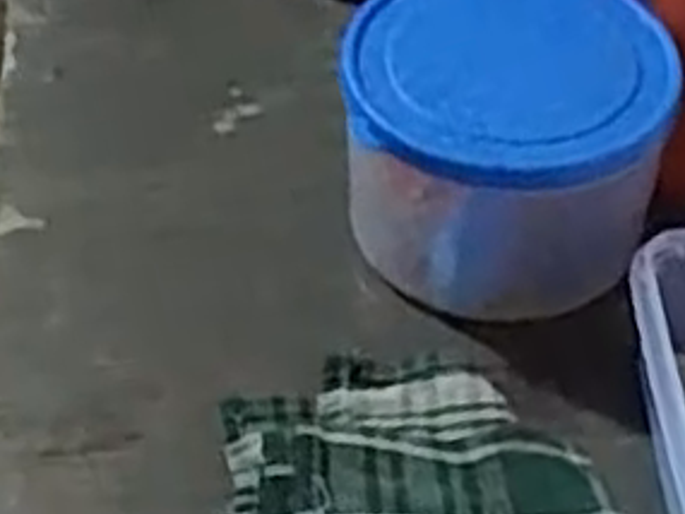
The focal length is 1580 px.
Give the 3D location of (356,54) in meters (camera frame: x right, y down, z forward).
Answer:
(0.006, -0.085, 0.656)

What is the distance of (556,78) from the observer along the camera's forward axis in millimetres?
650

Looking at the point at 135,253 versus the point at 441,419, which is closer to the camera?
the point at 441,419

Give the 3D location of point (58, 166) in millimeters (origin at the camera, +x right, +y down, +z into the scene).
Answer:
(-134, -43, 753)

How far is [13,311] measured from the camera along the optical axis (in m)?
0.69

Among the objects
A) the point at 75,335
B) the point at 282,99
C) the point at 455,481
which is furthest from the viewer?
the point at 282,99

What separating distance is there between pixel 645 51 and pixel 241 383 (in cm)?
21.9

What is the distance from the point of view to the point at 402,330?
668 millimetres

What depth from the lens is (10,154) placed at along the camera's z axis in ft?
2.46

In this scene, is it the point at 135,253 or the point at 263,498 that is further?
the point at 135,253

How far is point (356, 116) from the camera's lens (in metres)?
0.66

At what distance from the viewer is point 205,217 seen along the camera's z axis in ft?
2.37

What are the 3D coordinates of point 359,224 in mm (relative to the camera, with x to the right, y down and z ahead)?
(8, -15, 713)

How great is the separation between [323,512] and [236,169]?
0.694 ft

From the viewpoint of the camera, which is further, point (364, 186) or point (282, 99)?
point (282, 99)

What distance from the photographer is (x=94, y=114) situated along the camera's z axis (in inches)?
30.74

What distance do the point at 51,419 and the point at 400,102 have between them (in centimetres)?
19.1

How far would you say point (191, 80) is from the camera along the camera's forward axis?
2.600 feet

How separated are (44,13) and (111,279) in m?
0.18

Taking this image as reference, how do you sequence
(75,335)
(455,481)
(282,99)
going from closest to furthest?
(455,481) < (75,335) < (282,99)

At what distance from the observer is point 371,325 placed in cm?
67.1

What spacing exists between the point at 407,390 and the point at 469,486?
0.196 ft

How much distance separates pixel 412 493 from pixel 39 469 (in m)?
0.15
